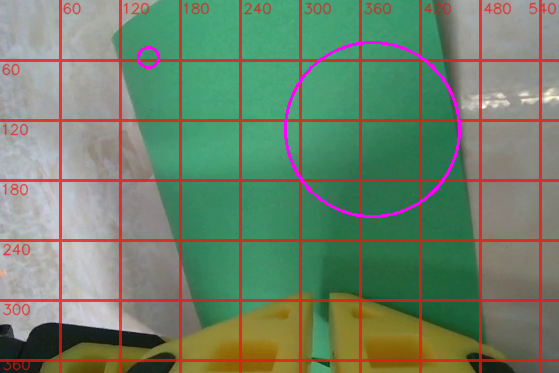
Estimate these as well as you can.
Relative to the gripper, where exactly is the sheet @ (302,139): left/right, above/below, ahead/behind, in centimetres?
0.5 to the left, 3.8 up and 1.4 forward
